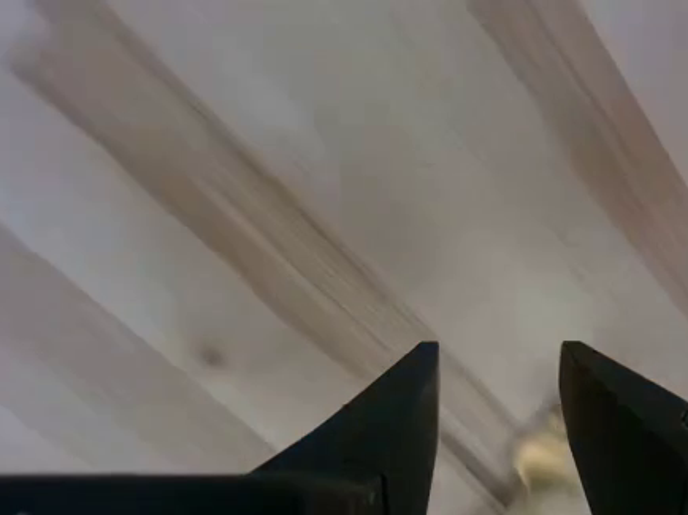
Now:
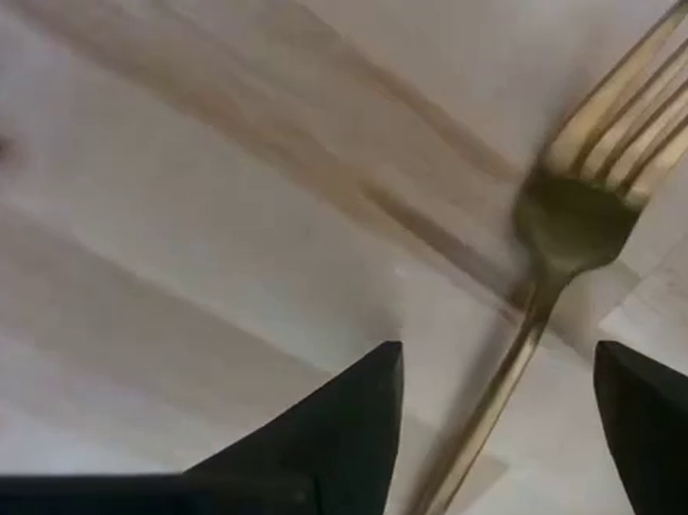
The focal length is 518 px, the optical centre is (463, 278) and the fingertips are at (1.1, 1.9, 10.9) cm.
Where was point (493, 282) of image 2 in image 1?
[486, 480]
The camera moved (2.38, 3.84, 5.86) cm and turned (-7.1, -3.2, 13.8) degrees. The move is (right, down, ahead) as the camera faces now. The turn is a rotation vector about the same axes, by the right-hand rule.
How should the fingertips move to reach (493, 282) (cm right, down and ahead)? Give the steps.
In image 1: (486, 480)
Lens distortion: small
With the camera's turn undone = (486, 480) rotated by (7.1, 3.2, -13.8) degrees = (552, 397)
Disparity in y = 397 - 282 = 115 px
Pixels from centre = 397 - 278 = 119 px
Depth = (focal length * move down - pixels from centre * move ahead) / disparity = (518 * 3.84 - 119 * 5.86) / 115 = (1989.12 - 697.34) / 115 = 1291.78 / 115 = 11.2 cm
Right of the camera = (x - centre x) * depth / focal length = (493 - 463) * 11.2 / 518 = 0.6 cm
Down from the camera = (y - centre y) * depth / focal length = (282 - 278) * 11.2 / 518 = 0.1 cm
From the fingertips = (right, down, depth) - fingertips = (0.6, 0.1, 11.2) - (1.1, 1.9, 10.9) = (-0.5, -1.8, 0.3) cm
If I closed now, would that point be between the fingertips? maybe
